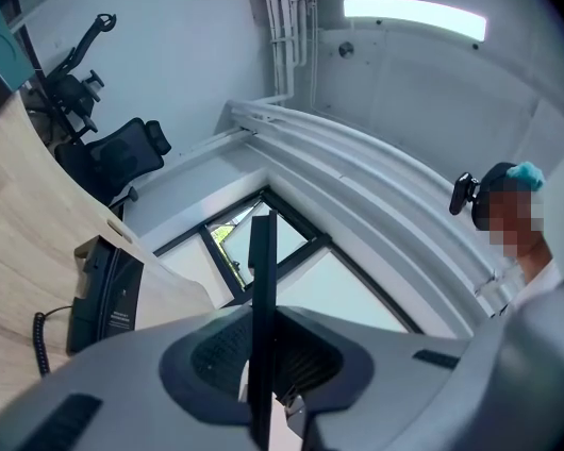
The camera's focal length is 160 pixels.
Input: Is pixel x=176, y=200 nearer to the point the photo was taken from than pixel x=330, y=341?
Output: Nope
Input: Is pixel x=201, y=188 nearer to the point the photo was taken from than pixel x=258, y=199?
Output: Yep
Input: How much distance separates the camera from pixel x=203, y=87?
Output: 145 cm
